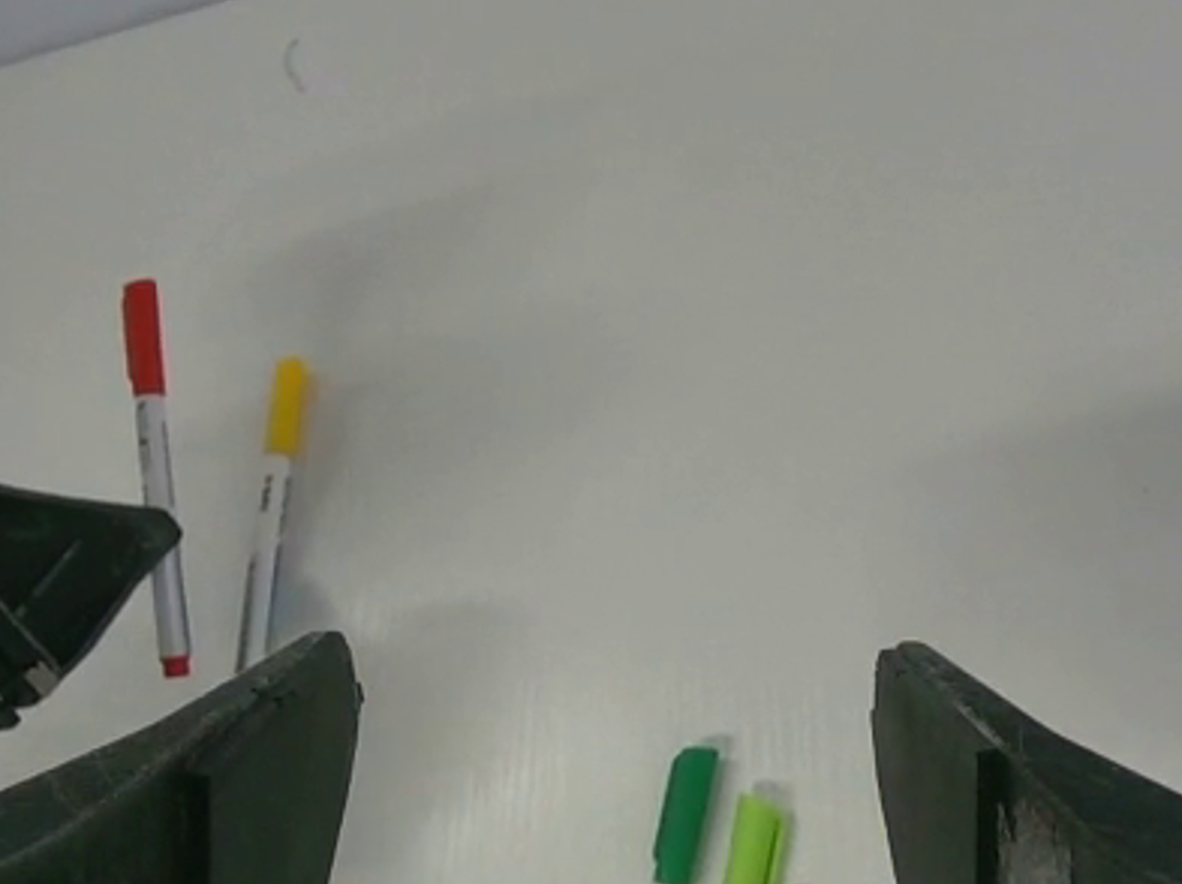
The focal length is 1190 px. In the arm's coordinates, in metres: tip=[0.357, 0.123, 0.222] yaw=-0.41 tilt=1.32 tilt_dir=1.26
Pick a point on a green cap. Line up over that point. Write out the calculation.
Green cap: pixel (693, 771)
Where the gripper would land: (899, 872)
Gap right in the image: about -0.058 m
Gap up in the image: about 0.030 m
Image right, in the arm's axes = (cos(yaw), sin(yaw)) = (cos(-0.41), sin(-0.41)) = (0.917, -0.399)
Image up, in the arm's axes = (-sin(yaw), cos(yaw)) = (0.399, 0.917)
Move = gap right * image right + gap up * image up = -0.058 * (0.917, -0.399) + 0.030 * (0.399, 0.917) = (-0.041, 0.051) m
New position = tip + move = (0.357, 0.123) + (-0.041, 0.051) = (0.316, 0.174) m
Length of the move = sqrt((-0.041)^2 + 0.051^2) = 0.065 m
Lined up before moving (within 0.02 m)? 0.065 >= 0.02, so no
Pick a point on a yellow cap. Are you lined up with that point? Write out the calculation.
Yellow cap: pixel (293, 380)
Where the gripper would land: (899, 872)
Gap right in the image: about -0.220 m
Gap up in the image: about 0.192 m
Image right, in the arm's axes = (cos(yaw), sin(yaw)) = (cos(-0.41), sin(-0.41)) = (0.917, -0.399)
Image up, in the arm's axes = (-sin(yaw), cos(yaw)) = (0.399, 0.917)
Move = gap right * image right + gap up * image up = -0.220 * (0.917, -0.399) + 0.192 * (0.399, 0.917) = (-0.125, 0.264) m
New position = tip + move = (0.357, 0.123) + (-0.125, 0.264) = (0.232, 0.387) m
Length of the move = sqrt((-0.125)^2 + 0.264^2) = 0.292 m
Lined up (within 0.02 m)? 0.292 >= 0.02, so no
